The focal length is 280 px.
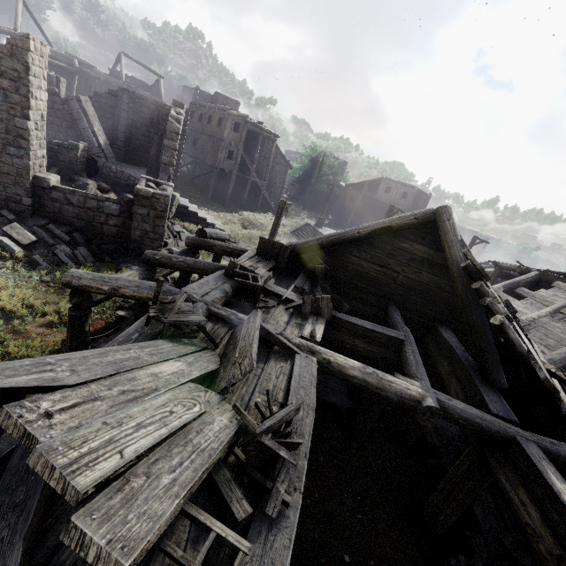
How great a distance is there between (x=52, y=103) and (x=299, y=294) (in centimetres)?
2477

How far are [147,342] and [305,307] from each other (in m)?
3.83

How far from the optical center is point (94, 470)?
1.53m

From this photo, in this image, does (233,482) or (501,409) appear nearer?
(233,482)

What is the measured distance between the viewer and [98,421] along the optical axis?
1.85 m

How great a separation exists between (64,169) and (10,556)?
1765 cm

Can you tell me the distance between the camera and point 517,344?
16.5 ft

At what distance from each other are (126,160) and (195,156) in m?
8.35

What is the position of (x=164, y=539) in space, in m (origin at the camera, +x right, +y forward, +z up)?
(-0.84, 2.01, -1.82)

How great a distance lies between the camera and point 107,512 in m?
1.44

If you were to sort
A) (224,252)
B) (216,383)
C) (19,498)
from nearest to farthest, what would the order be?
(19,498) → (216,383) → (224,252)

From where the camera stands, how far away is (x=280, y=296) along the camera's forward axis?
278 inches

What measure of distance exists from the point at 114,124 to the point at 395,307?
2934 centimetres

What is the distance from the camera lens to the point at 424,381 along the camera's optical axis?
211 inches

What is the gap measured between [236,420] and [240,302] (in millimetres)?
3416

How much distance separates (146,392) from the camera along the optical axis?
2.43m

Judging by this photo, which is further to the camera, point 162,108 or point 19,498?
point 162,108

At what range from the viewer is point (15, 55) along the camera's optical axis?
8828mm

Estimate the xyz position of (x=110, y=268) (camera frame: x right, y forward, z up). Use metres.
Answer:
(-6.87, 11.30, 0.58)

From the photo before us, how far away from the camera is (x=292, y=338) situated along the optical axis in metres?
5.20

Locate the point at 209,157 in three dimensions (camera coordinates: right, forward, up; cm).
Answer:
(-820, 3141, 1389)

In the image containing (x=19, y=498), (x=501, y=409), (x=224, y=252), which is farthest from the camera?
(x=224, y=252)

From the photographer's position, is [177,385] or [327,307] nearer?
[177,385]
